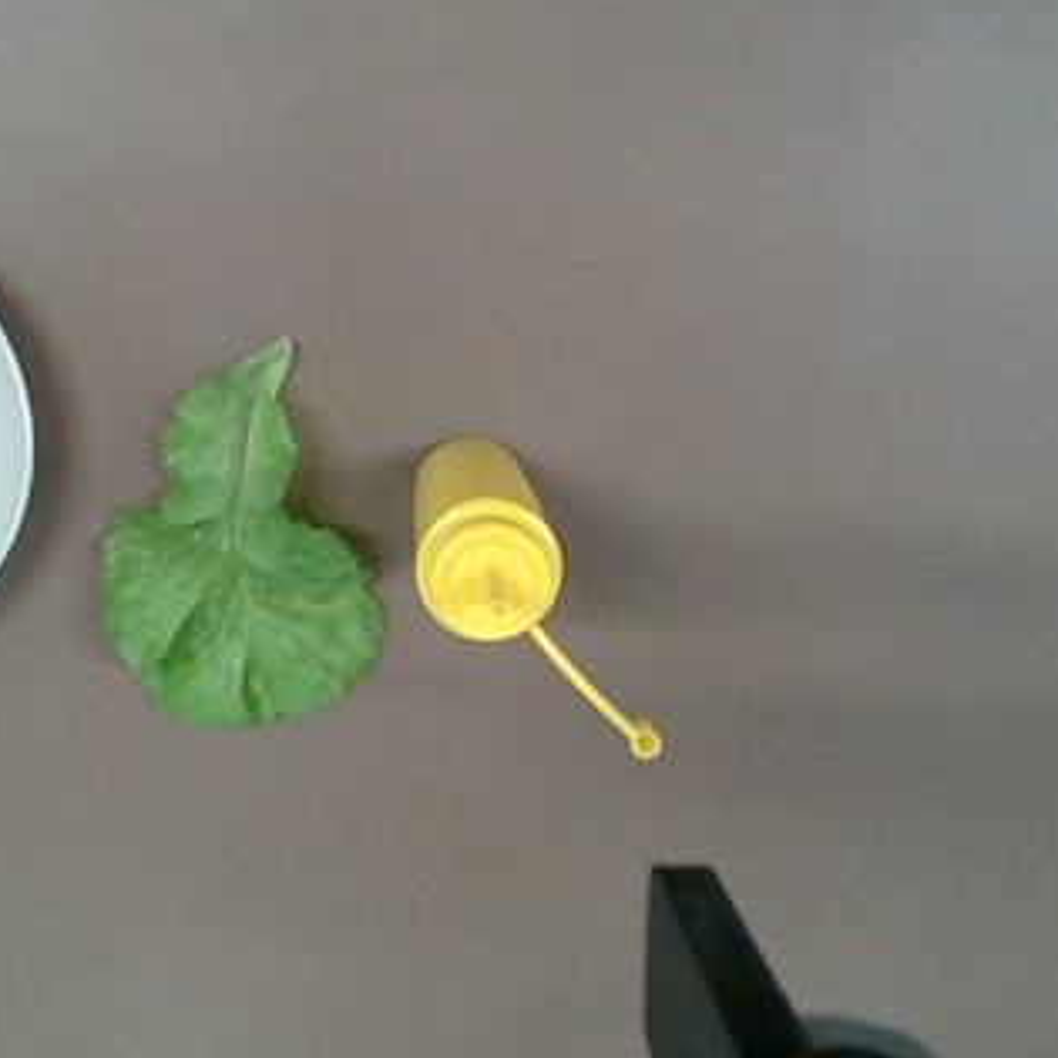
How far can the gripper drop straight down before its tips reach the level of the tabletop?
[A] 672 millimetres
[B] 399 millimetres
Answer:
B
